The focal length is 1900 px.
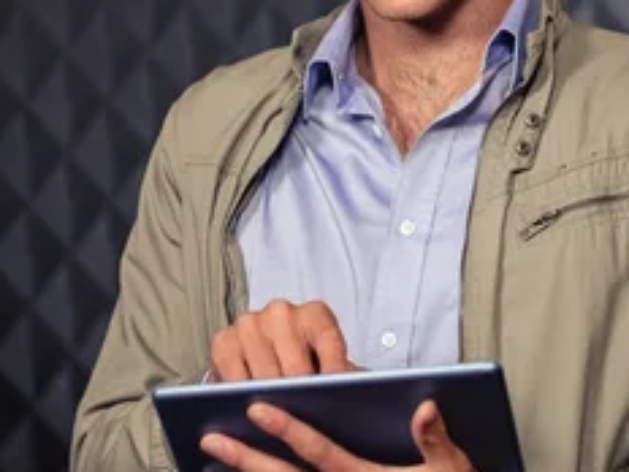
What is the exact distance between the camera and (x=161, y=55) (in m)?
3.30

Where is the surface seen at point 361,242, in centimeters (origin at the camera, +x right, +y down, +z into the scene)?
(4, 1, 156)

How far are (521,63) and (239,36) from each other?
1752 millimetres

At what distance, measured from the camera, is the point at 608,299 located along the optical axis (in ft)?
4.85

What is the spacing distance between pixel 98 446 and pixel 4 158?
185cm

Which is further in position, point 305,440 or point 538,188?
point 538,188

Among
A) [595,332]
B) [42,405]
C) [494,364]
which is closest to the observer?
[494,364]

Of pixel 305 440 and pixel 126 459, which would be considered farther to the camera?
pixel 126 459

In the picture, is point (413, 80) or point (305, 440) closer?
point (305, 440)

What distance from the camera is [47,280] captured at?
11.0ft

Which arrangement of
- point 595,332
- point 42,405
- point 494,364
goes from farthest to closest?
point 42,405 > point 595,332 > point 494,364

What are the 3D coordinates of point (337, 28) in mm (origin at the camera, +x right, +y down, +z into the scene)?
(20, -182, 1659)

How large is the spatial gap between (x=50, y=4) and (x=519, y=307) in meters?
1.98

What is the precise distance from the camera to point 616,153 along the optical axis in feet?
4.96

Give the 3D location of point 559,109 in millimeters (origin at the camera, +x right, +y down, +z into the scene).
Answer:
(203, -104, 1558)

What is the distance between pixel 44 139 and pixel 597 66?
188 centimetres

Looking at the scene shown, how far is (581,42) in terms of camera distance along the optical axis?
1608 millimetres

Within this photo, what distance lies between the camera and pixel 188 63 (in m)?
3.29

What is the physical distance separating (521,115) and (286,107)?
8.1 inches

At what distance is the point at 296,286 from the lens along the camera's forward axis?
61.8 inches

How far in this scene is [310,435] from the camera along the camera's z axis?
1.26m

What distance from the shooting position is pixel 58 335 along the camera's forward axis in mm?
3347

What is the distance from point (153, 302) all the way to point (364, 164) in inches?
8.4
